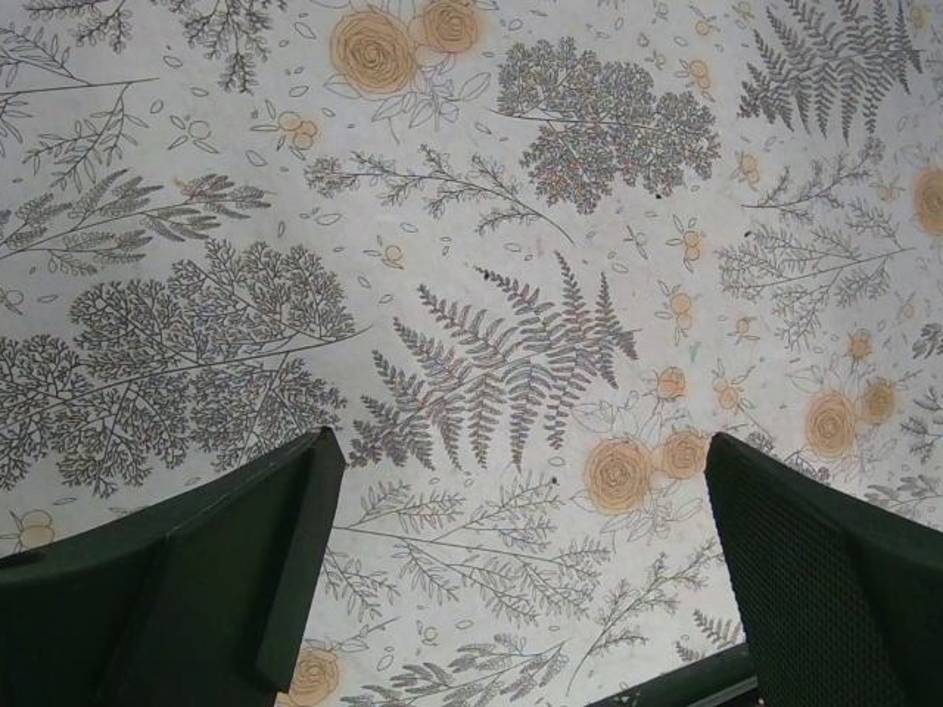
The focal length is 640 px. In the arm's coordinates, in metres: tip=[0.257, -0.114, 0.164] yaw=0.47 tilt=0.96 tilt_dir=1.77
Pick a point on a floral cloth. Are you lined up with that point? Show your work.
Floral cloth: pixel (535, 236)
Where the gripper would land if lowered straight down: (404, 411)
Error right in the image ≈ 0.065 m
Error up in the image ≈ 0.087 m
Image right, in the arm's axes = (cos(yaw), sin(yaw)) = (cos(0.47), sin(0.47)) = (0.892, 0.453)
Image up, in the arm's axes = (-sin(yaw), cos(yaw)) = (-0.453, 0.892)
Move = error right × image right + error up × image up = 0.065 × (0.892, 0.453) + 0.087 × (-0.453, 0.892) = (0.019, 0.107) m
Goal = tip + move = (0.257, -0.114) + (0.019, 0.107) = (0.276, -0.007) m
Distance to move = √(0.019² + 0.107²) = 0.109 m
Lined up (within 0.02 m)? 0.109 ≥ 0.02, so no
